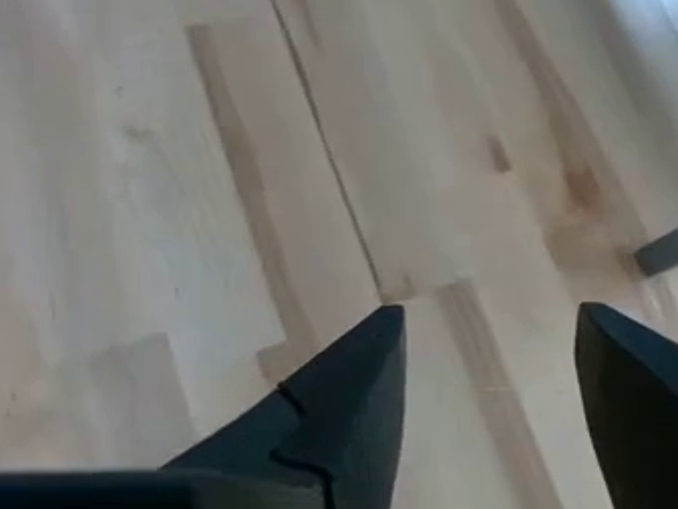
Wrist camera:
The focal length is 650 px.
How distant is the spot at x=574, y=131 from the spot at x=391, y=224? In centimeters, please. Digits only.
12

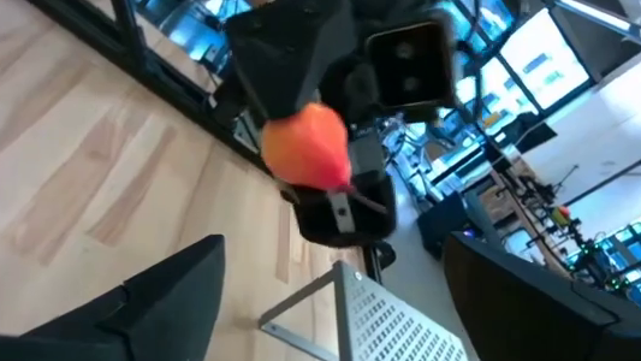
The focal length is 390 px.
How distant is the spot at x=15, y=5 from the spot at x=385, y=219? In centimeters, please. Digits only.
54

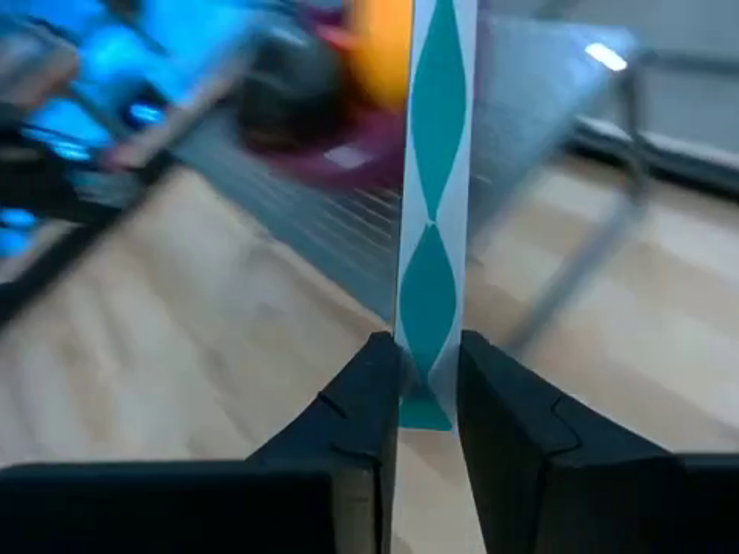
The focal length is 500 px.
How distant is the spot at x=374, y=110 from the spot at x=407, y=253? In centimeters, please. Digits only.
14

